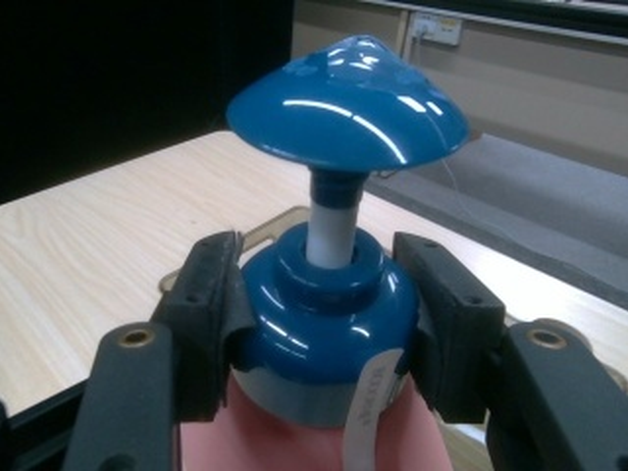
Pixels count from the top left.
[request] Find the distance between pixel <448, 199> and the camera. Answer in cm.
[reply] Around 197.1 centimeters.
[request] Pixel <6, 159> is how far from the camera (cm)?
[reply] Around 92.9 centimeters.
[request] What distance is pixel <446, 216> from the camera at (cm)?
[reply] Around 186.9 centimeters.
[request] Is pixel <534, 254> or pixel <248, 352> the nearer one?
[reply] Pixel <248, 352>.
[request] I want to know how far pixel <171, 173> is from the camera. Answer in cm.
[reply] Around 57.7 centimeters.
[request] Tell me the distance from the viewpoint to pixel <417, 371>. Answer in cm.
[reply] Around 8.3 centimeters.
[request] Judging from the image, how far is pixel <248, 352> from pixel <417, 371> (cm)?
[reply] Around 3.2 centimeters.
